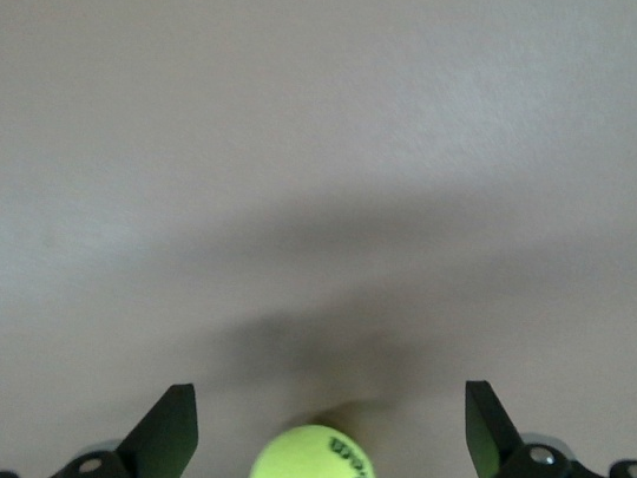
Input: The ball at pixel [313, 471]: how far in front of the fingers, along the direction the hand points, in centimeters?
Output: 5.3 centimeters
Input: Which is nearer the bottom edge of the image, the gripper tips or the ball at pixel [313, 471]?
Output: the ball at pixel [313, 471]
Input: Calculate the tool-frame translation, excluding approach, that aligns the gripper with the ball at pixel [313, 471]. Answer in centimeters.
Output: left 1.3 centimeters / down 6.8 centimeters
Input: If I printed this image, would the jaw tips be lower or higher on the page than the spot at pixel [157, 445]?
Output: higher
